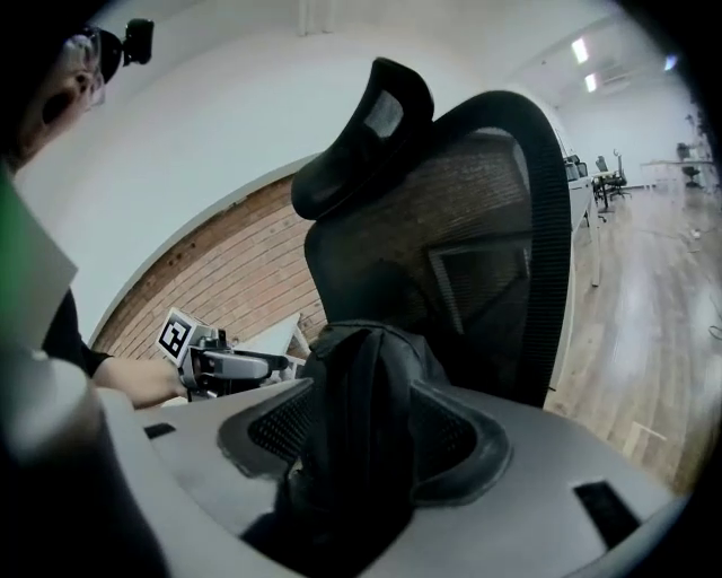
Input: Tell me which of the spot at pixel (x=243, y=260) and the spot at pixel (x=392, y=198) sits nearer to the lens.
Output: The spot at pixel (x=392, y=198).
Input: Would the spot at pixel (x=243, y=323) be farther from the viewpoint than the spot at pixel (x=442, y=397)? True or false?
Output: True.
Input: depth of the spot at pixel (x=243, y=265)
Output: About 30.7 inches.
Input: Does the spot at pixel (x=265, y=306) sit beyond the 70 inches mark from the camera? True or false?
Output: False.
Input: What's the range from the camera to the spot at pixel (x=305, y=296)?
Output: About 34.7 inches.
